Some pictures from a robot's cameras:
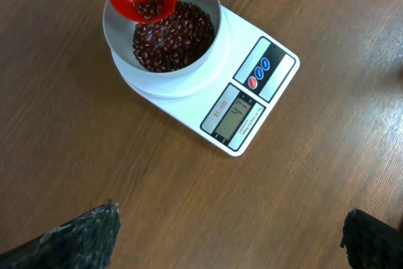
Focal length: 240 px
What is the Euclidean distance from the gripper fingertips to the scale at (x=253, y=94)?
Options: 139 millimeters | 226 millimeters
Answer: 226 millimeters
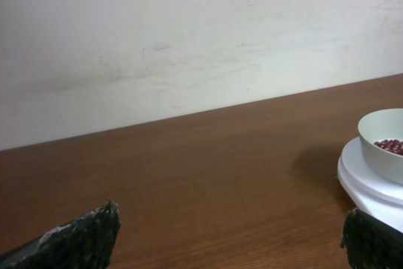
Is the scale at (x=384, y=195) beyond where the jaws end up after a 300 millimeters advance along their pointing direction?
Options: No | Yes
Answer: No
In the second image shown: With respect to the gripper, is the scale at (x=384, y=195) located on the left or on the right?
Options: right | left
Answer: right
